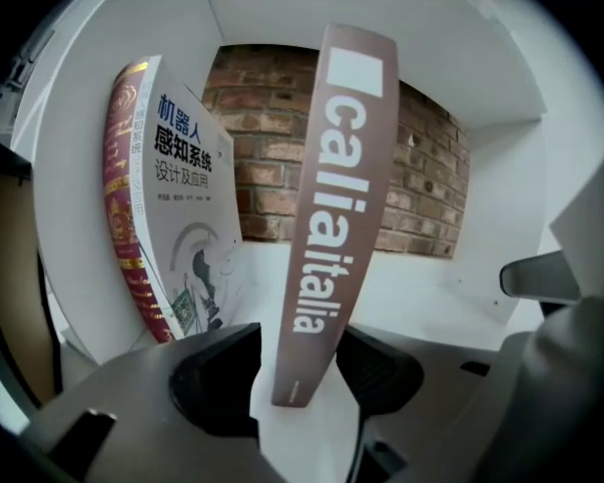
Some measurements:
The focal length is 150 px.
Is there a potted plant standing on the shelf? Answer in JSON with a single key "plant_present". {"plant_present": "no"}
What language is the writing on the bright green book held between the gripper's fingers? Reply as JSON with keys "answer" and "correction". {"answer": "The large text reads 'calia italia', which looks like an Italian brand name", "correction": "The held item is brownish-grey, not bright green"}
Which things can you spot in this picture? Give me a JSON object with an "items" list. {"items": ["gripper fingers", "brownish-grey book-like item with white lettering", "white book with Chinese text on its cover", "dark red spine with gold decoration", "white shelf", "brick wall"]}
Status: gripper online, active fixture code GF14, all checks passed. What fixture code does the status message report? GF14
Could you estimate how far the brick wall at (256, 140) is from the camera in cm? 28.8 centimetres
